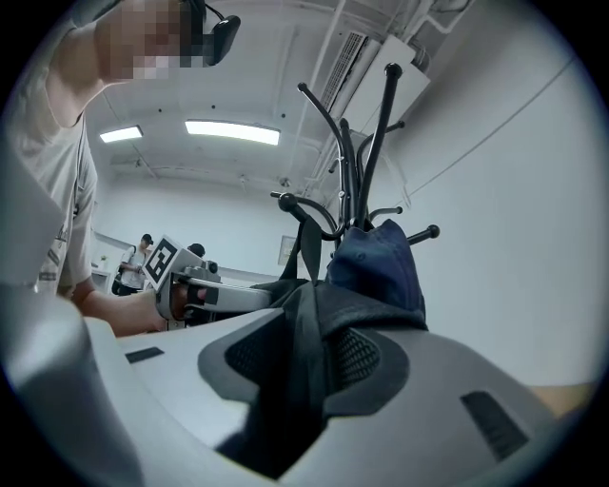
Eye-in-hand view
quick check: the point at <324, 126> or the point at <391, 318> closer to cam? point at <391, 318>
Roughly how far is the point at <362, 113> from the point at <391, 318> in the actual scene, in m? 1.686
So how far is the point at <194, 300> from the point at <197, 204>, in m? 2.992
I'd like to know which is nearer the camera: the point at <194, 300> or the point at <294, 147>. point at <194, 300>
